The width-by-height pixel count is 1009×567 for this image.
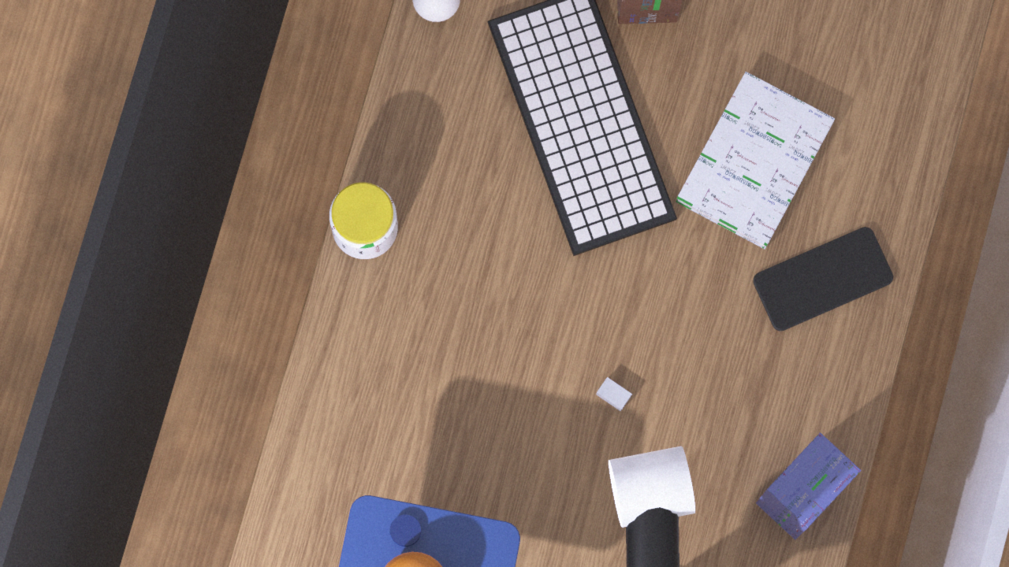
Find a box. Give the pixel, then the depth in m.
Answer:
[808,486], 3.804 m

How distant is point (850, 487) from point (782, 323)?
20.8 cm

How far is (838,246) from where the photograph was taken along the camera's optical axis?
4.000 m

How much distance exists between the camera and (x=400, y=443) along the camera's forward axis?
3.966m

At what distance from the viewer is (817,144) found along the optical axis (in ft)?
13.145

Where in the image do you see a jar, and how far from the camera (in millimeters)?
[363, 220], 3909 millimeters

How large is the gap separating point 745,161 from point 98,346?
0.791m

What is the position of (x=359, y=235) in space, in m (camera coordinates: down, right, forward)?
(-0.055, -0.168, 3.906)

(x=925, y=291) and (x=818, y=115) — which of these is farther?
(x=925, y=291)

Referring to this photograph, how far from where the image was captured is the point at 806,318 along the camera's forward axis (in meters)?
3.986

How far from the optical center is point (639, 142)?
4.010m

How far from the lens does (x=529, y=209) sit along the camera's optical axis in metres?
4.013

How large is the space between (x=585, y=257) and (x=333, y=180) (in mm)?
768

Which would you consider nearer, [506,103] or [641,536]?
[641,536]

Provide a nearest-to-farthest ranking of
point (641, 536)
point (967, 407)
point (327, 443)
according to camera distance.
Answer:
point (641, 536) → point (327, 443) → point (967, 407)

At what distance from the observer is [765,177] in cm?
399.9

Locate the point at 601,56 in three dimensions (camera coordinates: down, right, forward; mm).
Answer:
(-270, 115, 4027)

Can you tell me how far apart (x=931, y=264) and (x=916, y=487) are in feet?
1.018

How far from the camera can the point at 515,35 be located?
13.223 feet
